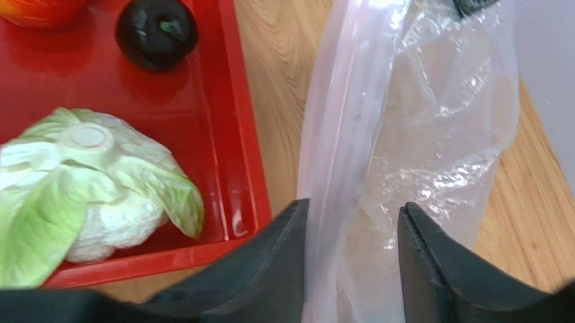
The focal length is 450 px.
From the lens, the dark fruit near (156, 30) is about 35.2 cm away.
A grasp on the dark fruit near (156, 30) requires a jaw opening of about 6.4 cm.
